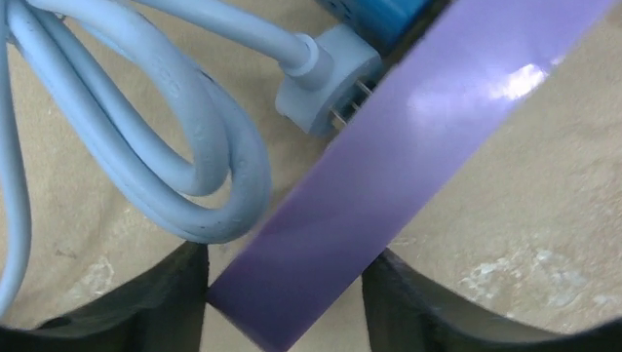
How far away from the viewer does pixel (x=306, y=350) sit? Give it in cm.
Approximately 18.0 cm.

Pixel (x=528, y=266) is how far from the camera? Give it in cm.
Approximately 17.0 cm.

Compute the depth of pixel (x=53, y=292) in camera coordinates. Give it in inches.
Approximately 7.2 in.

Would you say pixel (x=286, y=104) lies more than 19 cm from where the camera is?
Nope.

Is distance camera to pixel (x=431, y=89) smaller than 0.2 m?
Yep.

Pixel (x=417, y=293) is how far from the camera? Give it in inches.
Approximately 3.7 in.

